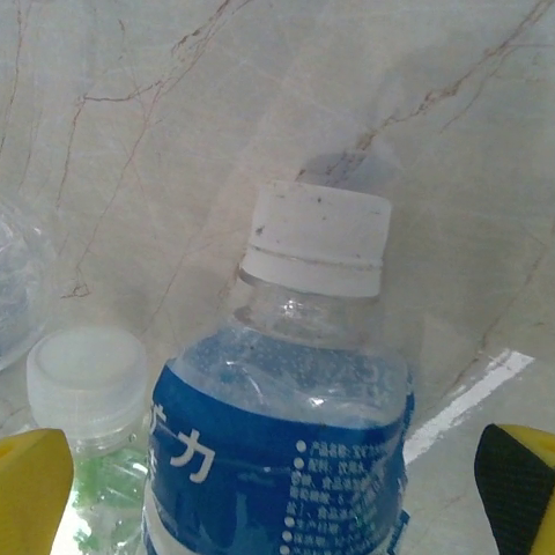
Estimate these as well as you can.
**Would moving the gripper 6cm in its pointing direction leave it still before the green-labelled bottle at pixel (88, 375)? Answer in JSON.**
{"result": false}

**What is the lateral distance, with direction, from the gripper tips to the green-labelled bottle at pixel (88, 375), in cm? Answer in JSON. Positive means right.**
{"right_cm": -4.9}

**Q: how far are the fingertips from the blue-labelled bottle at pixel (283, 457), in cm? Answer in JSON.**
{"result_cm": 1.4}

